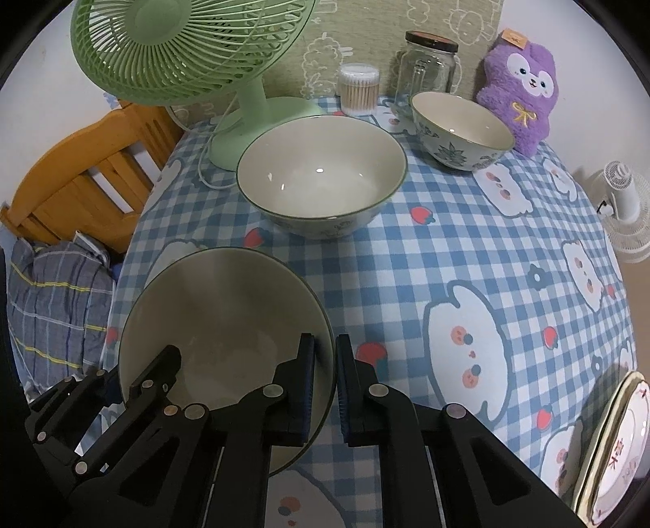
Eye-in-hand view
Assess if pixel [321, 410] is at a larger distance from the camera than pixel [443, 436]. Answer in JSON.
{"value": true}

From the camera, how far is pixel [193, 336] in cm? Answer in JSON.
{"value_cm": 15.5}

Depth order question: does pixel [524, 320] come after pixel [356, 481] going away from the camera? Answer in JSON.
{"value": true}

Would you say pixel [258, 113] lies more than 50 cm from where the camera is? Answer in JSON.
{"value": false}

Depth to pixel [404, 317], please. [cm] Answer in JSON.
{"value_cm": 18.5}

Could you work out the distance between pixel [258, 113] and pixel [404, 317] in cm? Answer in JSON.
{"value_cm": 28.7}

